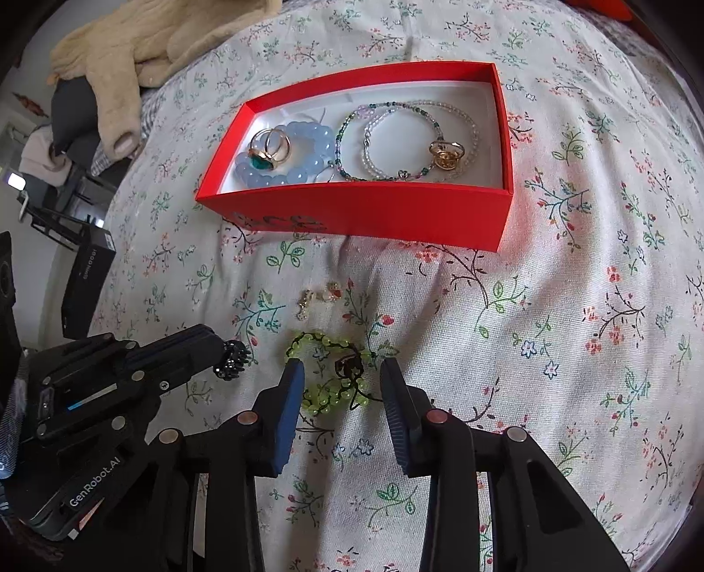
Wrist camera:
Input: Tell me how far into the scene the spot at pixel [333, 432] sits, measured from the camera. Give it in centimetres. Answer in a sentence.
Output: From the lens, the spot at pixel [333, 432] is about 14 centimetres away.
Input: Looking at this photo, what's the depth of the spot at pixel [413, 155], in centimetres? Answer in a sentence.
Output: Measured from the camera, the spot at pixel [413, 155] is 12 centimetres away.
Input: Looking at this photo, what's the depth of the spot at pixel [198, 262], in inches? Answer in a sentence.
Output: In this image, the depth of the spot at pixel [198, 262] is roughly 8 inches.
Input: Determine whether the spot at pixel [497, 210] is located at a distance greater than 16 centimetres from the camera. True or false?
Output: false
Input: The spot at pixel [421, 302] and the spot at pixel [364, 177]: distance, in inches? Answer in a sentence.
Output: The distance from the spot at pixel [421, 302] to the spot at pixel [364, 177] is 3 inches.
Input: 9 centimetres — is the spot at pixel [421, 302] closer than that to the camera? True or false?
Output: false
